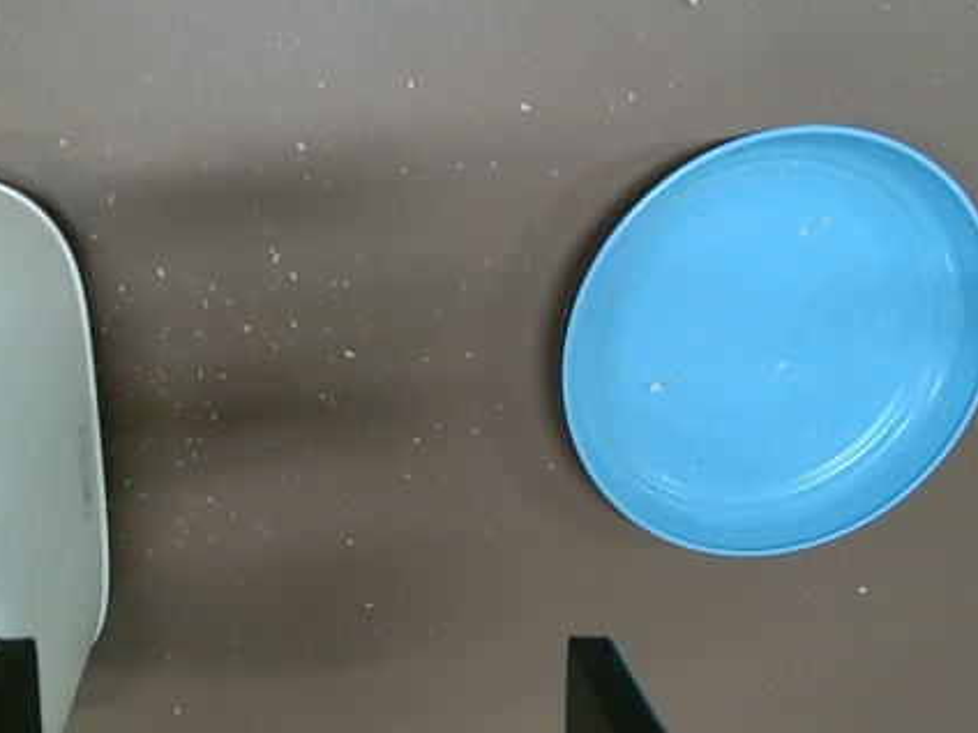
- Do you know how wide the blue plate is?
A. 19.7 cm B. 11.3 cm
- A
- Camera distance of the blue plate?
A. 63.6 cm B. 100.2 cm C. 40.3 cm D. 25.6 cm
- C
